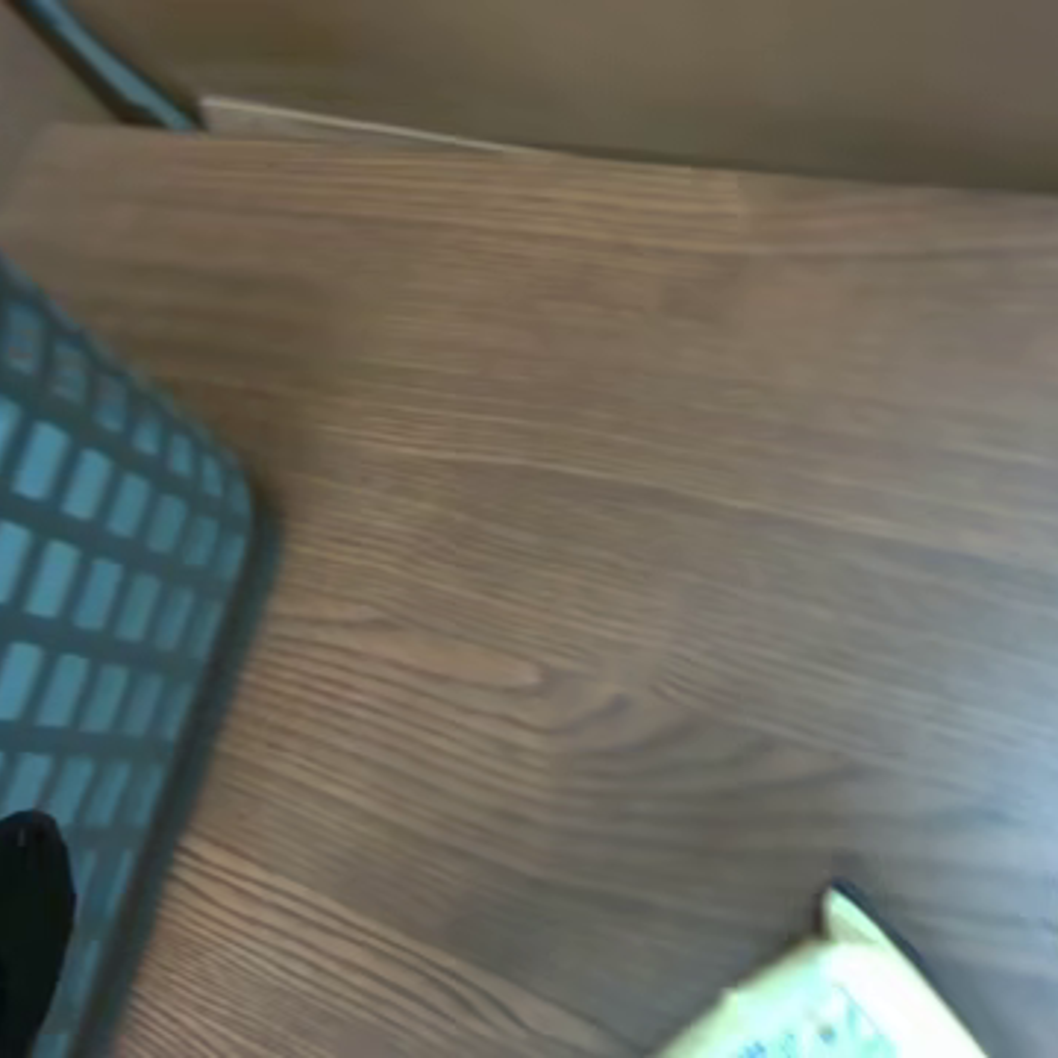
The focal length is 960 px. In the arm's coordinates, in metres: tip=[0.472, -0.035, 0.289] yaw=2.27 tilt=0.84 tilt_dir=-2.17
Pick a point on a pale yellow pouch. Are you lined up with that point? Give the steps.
Pale yellow pouch: at (839, 1000)
Spot straight below the gripper: (771, 873)
Gap right in the image ≈ 0.021 m
Gap up in the image ≈ -0.040 m
Image right, in the arm's axes = (cos(yaw), sin(yaw)) = (cos(2.27), sin(2.27)) = (-0.644, 0.765)
Image up, in the arm's axes = (-sin(yaw), cos(yaw)) = (-0.765, -0.644)
Move = gap right × image right + gap up × image up = 0.021 × (-0.644, 0.765) + (-0.040) × (-0.765, -0.644) = (0.017, 0.042) m
Goal = tip + move = (0.472, -0.035) + (0.017, 0.042) = (0.489, 0.007) m
Length of the move = √(0.017² + 0.042²) = 0.045 m
Lined up (within 0.02 m)? 0.045 ≥ 0.02, so no
